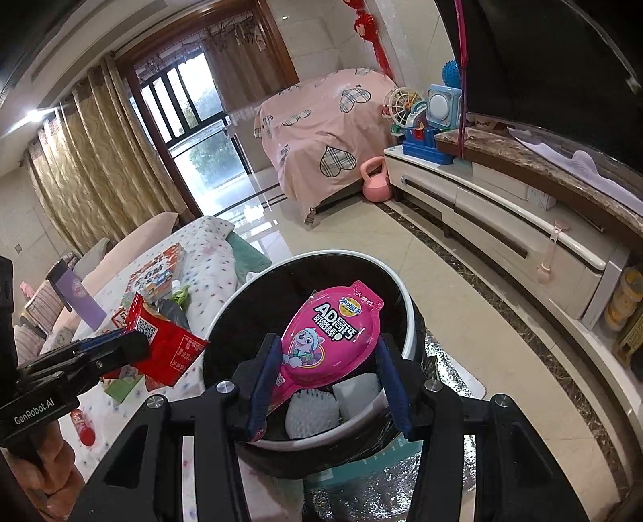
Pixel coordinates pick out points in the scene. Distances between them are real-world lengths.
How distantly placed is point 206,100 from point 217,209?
1784 millimetres

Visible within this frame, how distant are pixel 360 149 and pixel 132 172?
1.98 meters

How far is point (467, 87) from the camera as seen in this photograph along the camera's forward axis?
1.995ft

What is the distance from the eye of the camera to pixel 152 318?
12.9cm

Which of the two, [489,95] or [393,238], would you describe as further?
[393,238]

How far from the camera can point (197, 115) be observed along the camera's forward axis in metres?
2.69

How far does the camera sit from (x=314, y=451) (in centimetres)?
12.7

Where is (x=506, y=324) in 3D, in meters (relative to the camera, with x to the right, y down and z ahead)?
(0.558, 0.156, 0.607)

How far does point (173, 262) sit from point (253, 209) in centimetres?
177.6

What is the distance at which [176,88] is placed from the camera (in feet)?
7.55

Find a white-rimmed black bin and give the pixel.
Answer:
(406, 317)

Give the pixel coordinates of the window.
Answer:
(201, 133)

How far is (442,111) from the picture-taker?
795 mm

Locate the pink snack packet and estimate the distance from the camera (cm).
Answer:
[334,337], 11.7 cm

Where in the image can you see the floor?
(257,189)

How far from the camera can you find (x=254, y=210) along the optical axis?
80.59 inches

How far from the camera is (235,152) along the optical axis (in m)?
3.17

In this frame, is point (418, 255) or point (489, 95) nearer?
point (489, 95)

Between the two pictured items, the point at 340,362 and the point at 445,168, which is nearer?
the point at 340,362

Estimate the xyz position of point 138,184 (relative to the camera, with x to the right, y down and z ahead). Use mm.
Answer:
(-1719, -814, 1669)

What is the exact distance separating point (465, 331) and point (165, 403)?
0.77 meters
